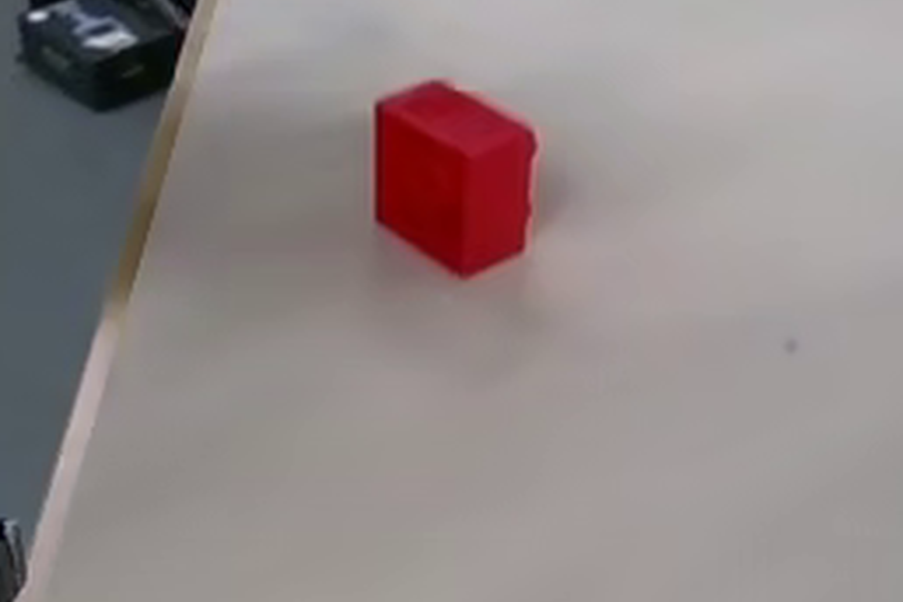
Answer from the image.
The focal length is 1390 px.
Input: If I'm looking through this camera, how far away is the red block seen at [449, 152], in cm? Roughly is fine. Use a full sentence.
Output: In camera coordinates, the red block seen at [449, 152] has a depth of 29 centimeters.
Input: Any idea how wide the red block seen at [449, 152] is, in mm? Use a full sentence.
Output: The real-world width of the red block seen at [449, 152] is close to 36 millimeters.
